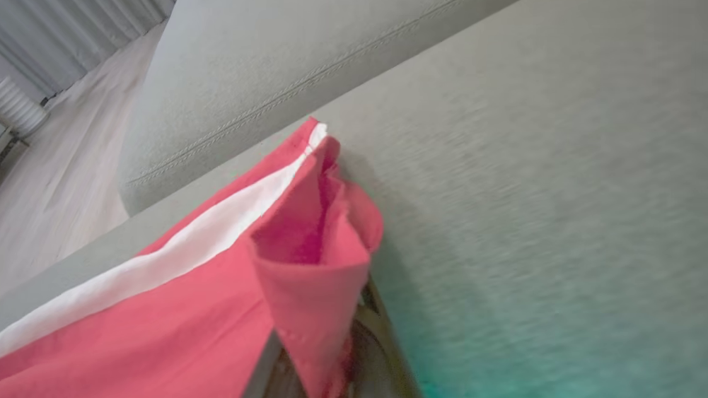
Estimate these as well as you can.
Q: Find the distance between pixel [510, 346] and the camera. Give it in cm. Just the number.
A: 9.7
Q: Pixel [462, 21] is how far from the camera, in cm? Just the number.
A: 37.5
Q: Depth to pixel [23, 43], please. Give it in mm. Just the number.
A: 2712
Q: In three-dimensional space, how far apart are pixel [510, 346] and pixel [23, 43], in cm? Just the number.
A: 402.3
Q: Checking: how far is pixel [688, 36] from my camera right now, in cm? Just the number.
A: 15.6
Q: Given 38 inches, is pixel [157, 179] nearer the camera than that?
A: Yes
